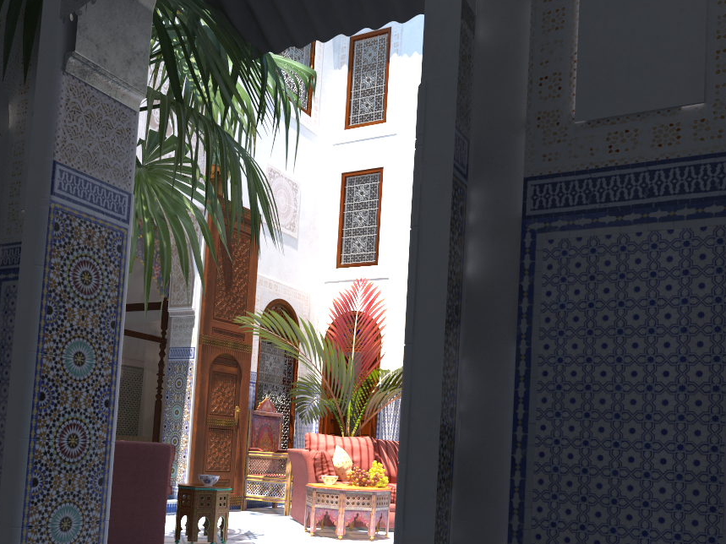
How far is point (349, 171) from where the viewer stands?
7.67 m

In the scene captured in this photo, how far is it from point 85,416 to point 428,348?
3.78 ft

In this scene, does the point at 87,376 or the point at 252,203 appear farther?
the point at 252,203

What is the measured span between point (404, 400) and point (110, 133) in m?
1.36

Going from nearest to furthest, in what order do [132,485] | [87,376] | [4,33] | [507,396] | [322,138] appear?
[507,396]
[87,376]
[4,33]
[132,485]
[322,138]

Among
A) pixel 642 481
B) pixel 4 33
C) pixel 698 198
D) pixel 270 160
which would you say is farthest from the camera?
pixel 270 160

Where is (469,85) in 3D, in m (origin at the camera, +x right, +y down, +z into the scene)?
(0.25, -0.42, 1.81)

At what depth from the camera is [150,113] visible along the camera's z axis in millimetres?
2488

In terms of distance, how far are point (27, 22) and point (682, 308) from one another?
223 cm

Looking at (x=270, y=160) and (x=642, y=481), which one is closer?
(x=642, y=481)

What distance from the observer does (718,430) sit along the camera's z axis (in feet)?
4.52

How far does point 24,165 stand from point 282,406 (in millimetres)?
4544

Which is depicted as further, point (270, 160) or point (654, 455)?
point (270, 160)

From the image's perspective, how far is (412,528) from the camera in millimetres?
1327

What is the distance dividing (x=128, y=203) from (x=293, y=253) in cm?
485

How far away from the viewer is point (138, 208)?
13.5 feet

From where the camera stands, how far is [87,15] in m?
2.19

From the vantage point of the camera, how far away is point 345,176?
25.2 feet

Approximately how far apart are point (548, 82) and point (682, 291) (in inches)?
22.2

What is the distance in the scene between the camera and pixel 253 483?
19.8 feet

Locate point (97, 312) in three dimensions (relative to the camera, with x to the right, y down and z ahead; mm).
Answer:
(-760, 116, 2143)

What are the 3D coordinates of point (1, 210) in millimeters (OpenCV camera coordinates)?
(-1229, -201, 2607)

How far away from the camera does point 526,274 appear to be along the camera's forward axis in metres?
1.64
